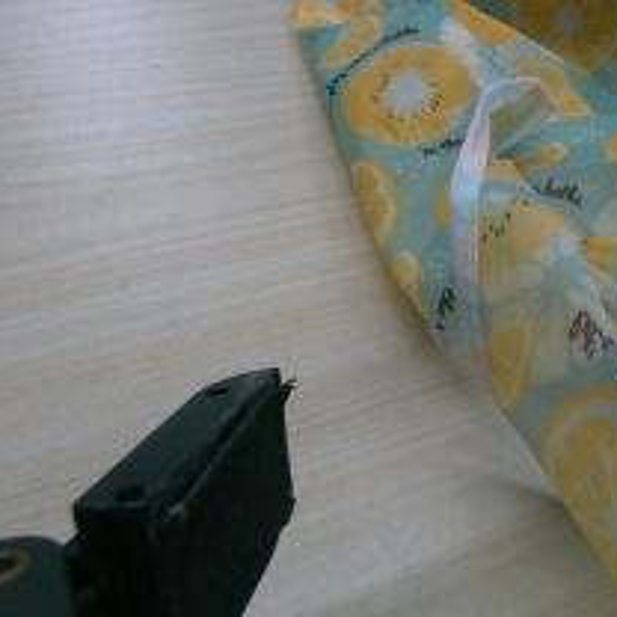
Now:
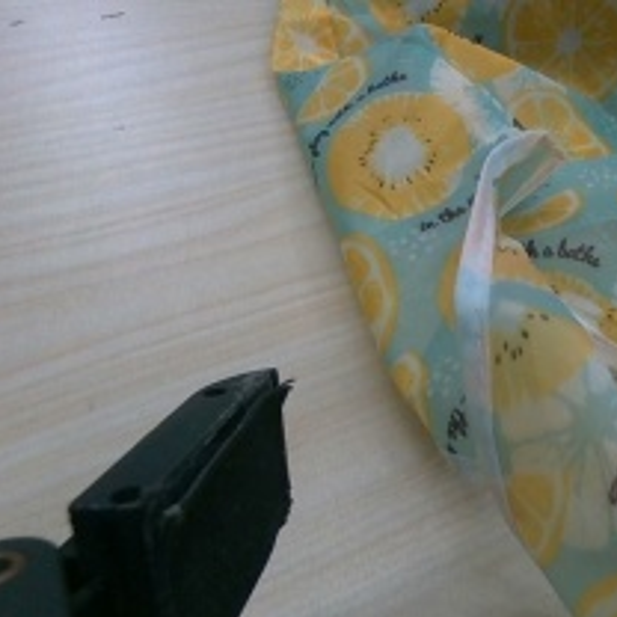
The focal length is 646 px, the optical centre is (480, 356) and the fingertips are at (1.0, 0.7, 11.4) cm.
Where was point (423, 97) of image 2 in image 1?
[432, 48]
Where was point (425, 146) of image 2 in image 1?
[432, 89]
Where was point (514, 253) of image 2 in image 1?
[504, 166]
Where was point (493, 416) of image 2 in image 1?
[478, 287]
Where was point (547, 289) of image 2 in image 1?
[529, 187]
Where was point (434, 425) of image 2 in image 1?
[426, 307]
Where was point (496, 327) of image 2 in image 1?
[484, 213]
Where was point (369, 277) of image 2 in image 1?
[376, 190]
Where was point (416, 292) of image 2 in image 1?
[417, 203]
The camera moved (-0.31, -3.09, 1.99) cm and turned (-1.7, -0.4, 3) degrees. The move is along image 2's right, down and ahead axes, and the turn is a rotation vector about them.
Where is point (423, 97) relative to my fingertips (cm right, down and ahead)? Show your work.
Same point in image 1: (432, 48)
Lens distortion: small
Corrected for the turn = (432, 48) rotated by (1.7, 0.4, -3) degrees = (419, 27)
Parallax in y = 27 - 97 = -70 px
Pixels from centre = 27 - 356 = -329 px
Depth = (focal length × move down - pixels from centre × move ahead) / parallax = (646 × (-3.09) - (-329) × 1.99) / (-70) = (-1996.14 - (-654.71)) / (-70) = -1341.43 / (-70) = 19.2 cm
Right of the camera = (x - centre x) × depth / focal length = (423 - 480) × 19.2 / 646 = -1.7 cm
Down from the camera = (y - centre y) × depth / focal length = (97 - 356) × 19.2 / 646 = -7.7 cm
Offset = (right, down, depth) - fingertips = (-1.7, -7.7, 19.2) - (1.0, 0.7, 11.4) = (-2.7, -8.4, 7.8) cm
Between the fingers? no
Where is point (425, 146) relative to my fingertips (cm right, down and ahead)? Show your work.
Same point in image 1: (432, 89)
Lens distortion: small
Corrected for the turn = (432, 89) rotated by (1.7, 0.4, -3) degrees = (421, 69)
Parallax in y = 69 - 146 = -77 px
Pixels from centre = 69 - 356 = -287 px
Depth = (focal length × move down - pixels from centre × move ahead) / parallax = (646 × (-3.09) - (-287) × 1.99) / (-77) = (-1996.14 - (-571.13)) / (-77) = -1425.01 / (-77) = 18.5 cm
Right of the camera = (x - centre x) × depth / focal length = (425 - 480) × 18.5 / 646 = -1.6 cm
Down from the camera = (y - centre y) × depth / focal length = (146 - 356) × 18.5 / 646 = -6.0 cm
Offset = (right, down, depth) - fingertips = (-1.6, -6.0, 18.5) - (1.0, 0.7, 11.4) = (-2.6, -6.7, 7.1) cm
Between the fingers? no
